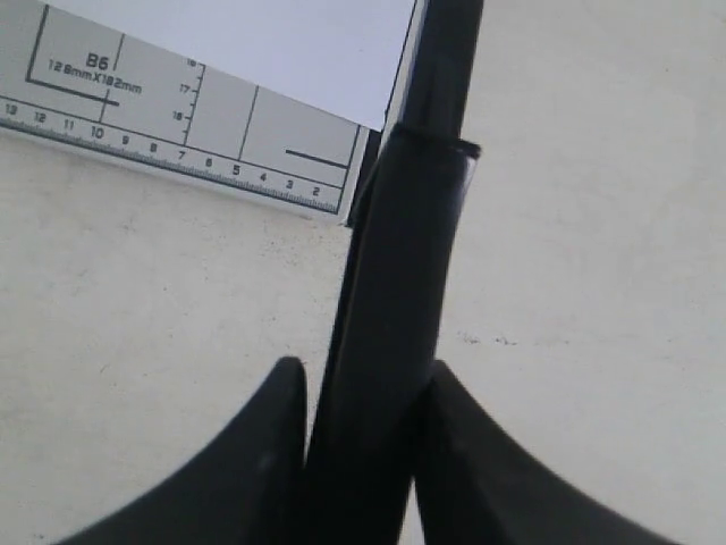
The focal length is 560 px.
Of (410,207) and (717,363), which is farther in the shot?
(717,363)

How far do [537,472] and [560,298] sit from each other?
0.20m

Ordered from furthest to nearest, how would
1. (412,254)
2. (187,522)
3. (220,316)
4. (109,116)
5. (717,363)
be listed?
(717,363) → (220,316) → (109,116) → (412,254) → (187,522)

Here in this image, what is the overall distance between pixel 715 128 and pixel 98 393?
303 millimetres

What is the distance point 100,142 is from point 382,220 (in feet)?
0.49

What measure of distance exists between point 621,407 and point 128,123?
0.24m

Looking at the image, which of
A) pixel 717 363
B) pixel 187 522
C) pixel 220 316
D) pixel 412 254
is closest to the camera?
pixel 187 522

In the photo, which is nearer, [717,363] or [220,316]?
[220,316]

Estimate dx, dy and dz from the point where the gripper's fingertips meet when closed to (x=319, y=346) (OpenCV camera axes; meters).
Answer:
(-0.018, 0.012, 0.129)

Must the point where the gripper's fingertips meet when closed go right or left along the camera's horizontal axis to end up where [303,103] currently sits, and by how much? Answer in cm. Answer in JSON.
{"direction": "left", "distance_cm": 2.1}

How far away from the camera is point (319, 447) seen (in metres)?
0.10

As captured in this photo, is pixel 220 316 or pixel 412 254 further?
pixel 220 316

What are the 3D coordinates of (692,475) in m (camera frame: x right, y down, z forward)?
(0.155, 0.106, 0.265)

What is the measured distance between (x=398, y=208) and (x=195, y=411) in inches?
7.32

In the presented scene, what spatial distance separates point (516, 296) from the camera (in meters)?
0.26

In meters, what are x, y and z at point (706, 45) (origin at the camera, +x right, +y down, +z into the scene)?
(0.161, -0.095, 0.264)

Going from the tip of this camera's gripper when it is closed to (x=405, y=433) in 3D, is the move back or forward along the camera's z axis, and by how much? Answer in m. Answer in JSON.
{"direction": "back", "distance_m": 0.024}

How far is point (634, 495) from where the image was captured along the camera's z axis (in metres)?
0.26

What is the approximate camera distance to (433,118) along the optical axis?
3.81 inches

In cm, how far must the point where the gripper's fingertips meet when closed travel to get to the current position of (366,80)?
13.2

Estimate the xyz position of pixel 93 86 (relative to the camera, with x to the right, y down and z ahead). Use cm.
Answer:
(-9.7, -5.8, 20.4)

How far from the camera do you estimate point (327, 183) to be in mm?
210

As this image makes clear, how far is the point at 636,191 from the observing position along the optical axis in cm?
26.1

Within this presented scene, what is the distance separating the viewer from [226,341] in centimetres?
24.5

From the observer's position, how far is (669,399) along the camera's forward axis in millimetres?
263

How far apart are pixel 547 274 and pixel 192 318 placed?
161 millimetres

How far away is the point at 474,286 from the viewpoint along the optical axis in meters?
0.26
